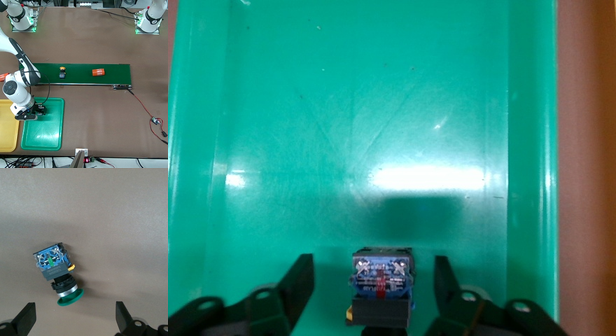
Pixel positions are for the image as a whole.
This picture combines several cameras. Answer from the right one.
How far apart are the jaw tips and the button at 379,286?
Around 0.015 m
